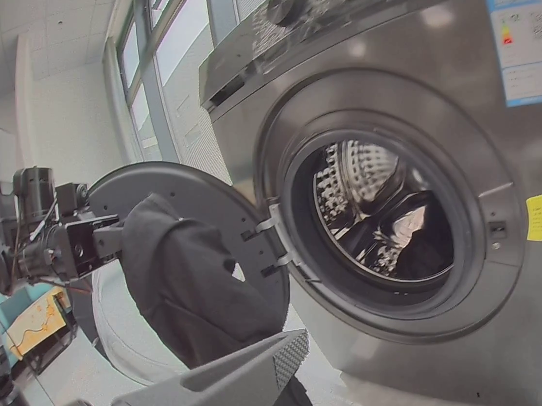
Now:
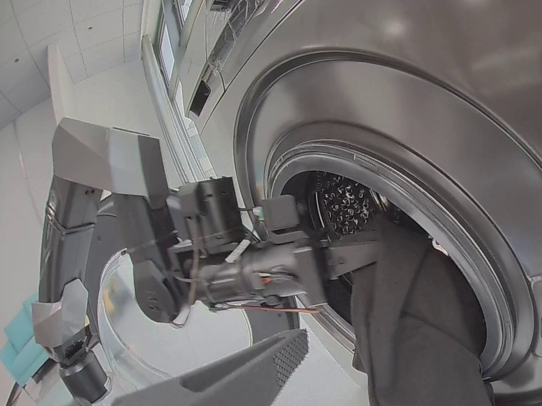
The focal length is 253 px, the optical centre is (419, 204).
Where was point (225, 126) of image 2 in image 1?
[254, 113]
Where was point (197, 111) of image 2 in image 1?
[217, 102]
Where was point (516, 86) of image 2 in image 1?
[466, 91]
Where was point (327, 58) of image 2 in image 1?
[366, 71]
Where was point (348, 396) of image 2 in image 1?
[325, 381]
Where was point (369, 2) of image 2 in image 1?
[398, 46]
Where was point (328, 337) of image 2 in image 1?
[313, 309]
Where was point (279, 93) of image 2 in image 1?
[320, 89]
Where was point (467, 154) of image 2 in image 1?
[442, 125]
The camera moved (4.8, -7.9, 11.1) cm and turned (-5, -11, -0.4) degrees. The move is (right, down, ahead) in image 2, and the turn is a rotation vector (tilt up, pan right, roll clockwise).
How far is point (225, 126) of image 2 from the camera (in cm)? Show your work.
Match in image 1: (254, 113)
Lens distortion: too large to triangulate
Estimated depth ≈ 25.2 cm
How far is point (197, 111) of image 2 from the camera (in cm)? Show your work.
Match in image 1: (217, 102)
Lens distortion: too large to triangulate
Estimated depth ≈ 29.0 cm
